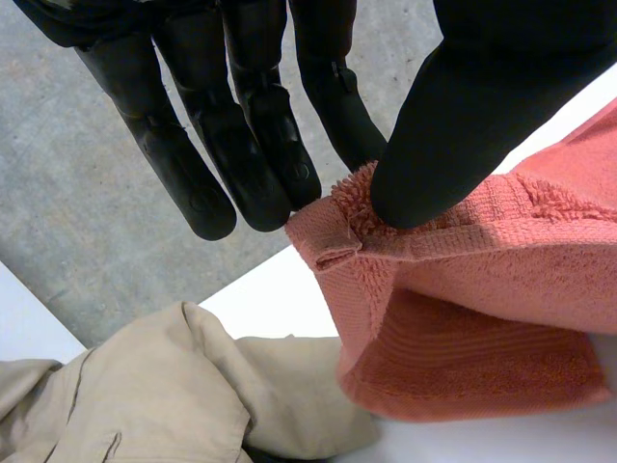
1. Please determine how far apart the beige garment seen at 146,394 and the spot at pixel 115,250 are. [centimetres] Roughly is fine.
Roughly 36 cm.
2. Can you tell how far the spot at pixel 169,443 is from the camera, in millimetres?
Roughly 246 mm.
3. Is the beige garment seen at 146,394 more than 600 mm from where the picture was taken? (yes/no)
No.
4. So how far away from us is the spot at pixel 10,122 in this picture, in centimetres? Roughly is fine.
Roughly 50 cm.
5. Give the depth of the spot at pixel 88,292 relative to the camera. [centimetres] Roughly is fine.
Roughly 58 cm.
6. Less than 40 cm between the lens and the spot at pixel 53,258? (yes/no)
No.
